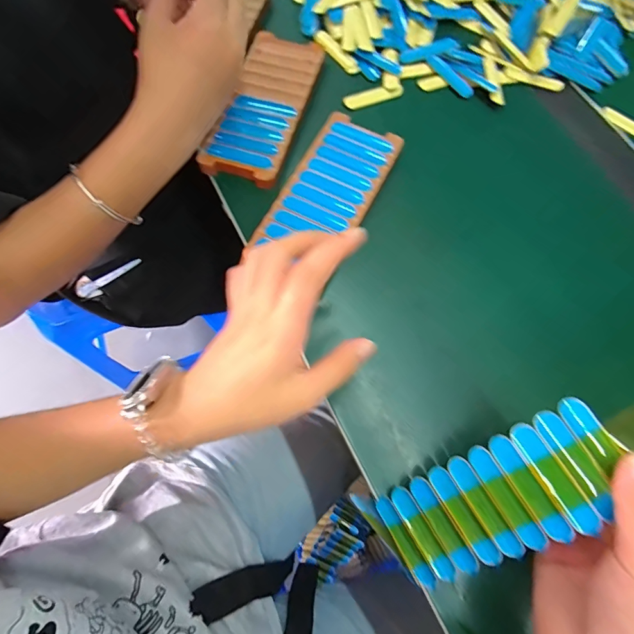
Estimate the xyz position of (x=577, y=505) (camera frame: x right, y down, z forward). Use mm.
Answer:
(144, 104, 216)

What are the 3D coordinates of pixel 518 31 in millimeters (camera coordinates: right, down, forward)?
(226, -320, 439)

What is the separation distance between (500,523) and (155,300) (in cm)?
45.9

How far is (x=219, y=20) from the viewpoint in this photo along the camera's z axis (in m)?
0.281

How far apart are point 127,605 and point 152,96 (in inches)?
15.66

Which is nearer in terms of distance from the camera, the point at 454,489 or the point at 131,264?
the point at 454,489

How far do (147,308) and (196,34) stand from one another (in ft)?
1.125

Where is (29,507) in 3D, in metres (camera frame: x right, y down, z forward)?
(-0.214, 0.141, 0.290)

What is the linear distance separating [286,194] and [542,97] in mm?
292

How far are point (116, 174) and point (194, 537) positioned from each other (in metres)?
0.354

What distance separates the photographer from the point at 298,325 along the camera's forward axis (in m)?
0.230

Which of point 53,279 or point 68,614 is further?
point 53,279

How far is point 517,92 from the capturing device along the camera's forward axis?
0.407m

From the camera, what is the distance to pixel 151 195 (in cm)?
33.1

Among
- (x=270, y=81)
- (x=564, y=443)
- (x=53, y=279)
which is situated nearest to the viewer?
(x=564, y=443)

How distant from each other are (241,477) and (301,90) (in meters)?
0.428

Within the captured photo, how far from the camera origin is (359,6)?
0.437 m

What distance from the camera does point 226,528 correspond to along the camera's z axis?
0.425 m

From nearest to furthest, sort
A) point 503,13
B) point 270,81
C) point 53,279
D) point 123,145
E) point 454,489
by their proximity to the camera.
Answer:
point 454,489 < point 123,145 < point 53,279 < point 270,81 < point 503,13

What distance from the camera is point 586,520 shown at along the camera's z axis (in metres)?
0.213

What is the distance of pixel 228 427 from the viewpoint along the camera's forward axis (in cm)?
24.2

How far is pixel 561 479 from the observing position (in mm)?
221

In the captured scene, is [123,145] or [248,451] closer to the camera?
[123,145]
